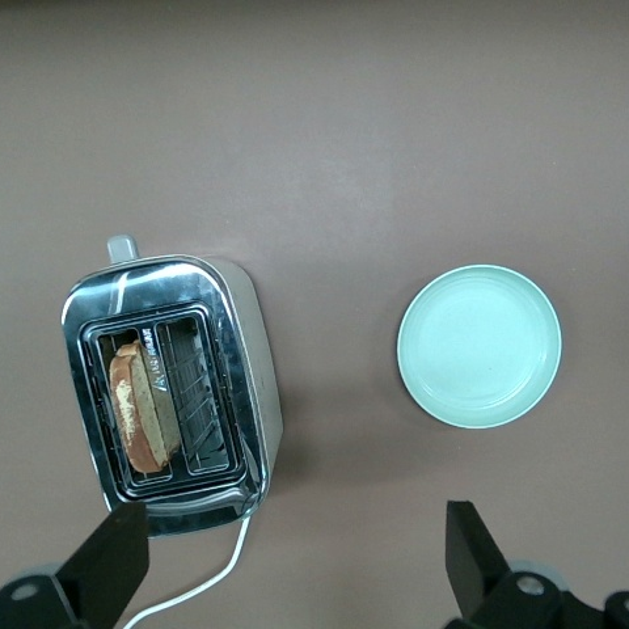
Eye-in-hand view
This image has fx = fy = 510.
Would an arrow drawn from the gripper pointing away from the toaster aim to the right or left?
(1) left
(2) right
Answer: (2)
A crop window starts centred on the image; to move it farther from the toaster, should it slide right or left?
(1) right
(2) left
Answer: (1)
